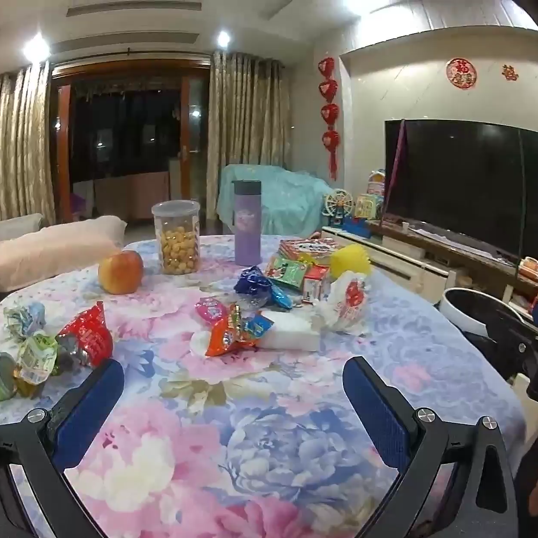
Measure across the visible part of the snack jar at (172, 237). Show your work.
Physical span ≈ 9.0 cm
Opposite edges: (156, 237), (199, 237)
Span in the image = 199 - 156 = 43 px
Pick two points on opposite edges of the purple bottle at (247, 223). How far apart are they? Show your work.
Physical span ≈ 6.1 cm
Opposite edges: (233, 223), (261, 223)
Span in the image = 261 - 233 = 28 px
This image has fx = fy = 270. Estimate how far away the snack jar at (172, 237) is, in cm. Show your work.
Distance = focal length × physical span / span in the image = 270 × 9.0 / 43 = 56.5 cm
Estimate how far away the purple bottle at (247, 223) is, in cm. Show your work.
Distance = focal length × physical span / span in the image = 270 × 6.1 / 28 = 58.8 cm
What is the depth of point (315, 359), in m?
0.300
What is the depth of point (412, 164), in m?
1.284
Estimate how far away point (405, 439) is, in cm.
5.6
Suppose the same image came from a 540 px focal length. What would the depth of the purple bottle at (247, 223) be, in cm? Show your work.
Distance = focal length × physical span / span in the image = 540 × 6.1 / 28 = 117.6 cm
